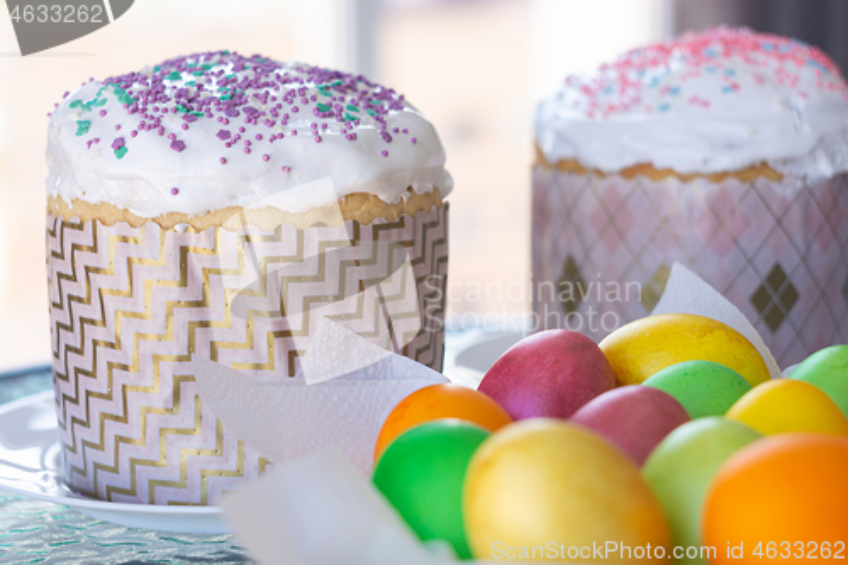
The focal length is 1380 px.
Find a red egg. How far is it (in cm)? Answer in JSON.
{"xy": [548, 375], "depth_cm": 37.6}
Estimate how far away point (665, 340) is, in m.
0.402
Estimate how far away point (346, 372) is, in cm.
40.6
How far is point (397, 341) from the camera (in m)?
0.449
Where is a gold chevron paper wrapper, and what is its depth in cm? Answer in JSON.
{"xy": [217, 323], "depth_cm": 42.3}
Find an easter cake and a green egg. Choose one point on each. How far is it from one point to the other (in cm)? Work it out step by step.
Easter cake: pixel (224, 251), depth ≈ 42.2 cm
Green egg: pixel (692, 474), depth ≈ 31.0 cm
Gap across the image ≈ 13.3 cm
Depth gap = 42.2 − 31.0 = 11.2 cm
Straight-line distance = √(gap across the image² + depth gap²) = √(13.3² + 11.2²) = 17.4 cm
